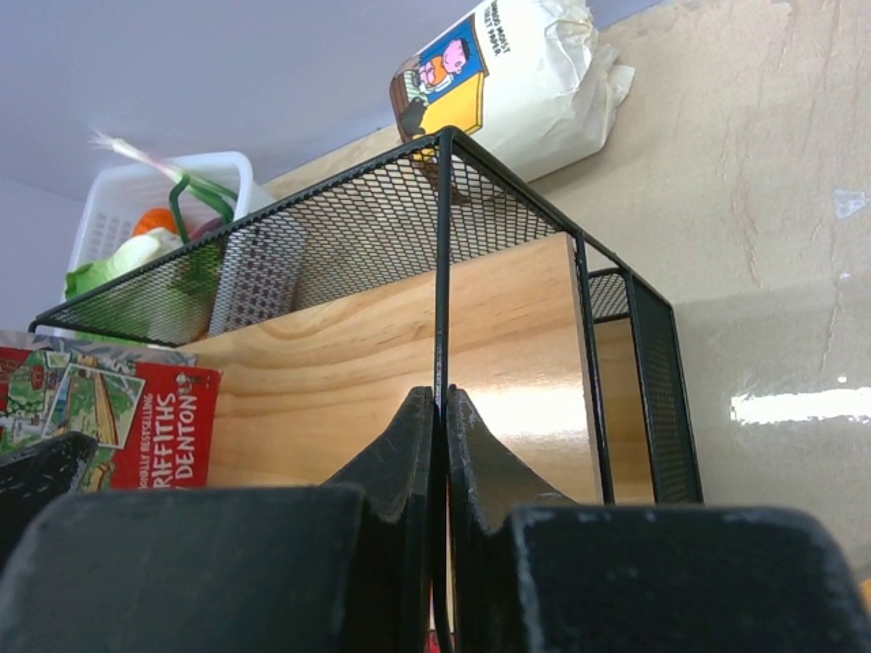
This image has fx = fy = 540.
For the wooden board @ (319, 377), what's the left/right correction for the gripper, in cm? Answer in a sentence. Compared with the fingertips, the wooden board @ (319, 377) sits off to the side by 6.4 centimetres left.
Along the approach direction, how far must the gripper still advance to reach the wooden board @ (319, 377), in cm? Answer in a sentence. The along-axis distance from the fingertips to the wooden board @ (319, 377) works out to 7.6 centimetres.
